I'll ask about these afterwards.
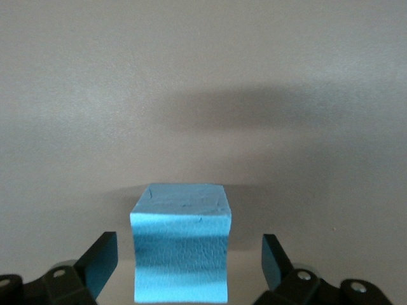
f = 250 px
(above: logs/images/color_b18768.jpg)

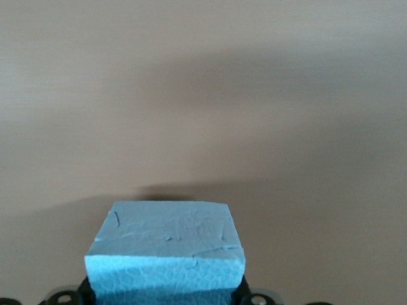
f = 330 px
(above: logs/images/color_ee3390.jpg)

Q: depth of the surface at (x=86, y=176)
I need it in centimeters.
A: 17.7 centimetres
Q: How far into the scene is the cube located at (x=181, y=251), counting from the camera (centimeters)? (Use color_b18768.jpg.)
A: 13.5 centimetres
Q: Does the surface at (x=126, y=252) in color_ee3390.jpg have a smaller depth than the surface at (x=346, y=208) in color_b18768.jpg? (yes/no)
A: yes
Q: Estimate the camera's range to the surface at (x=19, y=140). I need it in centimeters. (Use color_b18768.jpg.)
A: 17.8 centimetres
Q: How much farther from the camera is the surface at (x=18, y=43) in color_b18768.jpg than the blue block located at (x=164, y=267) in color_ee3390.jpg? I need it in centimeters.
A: 4.5 centimetres
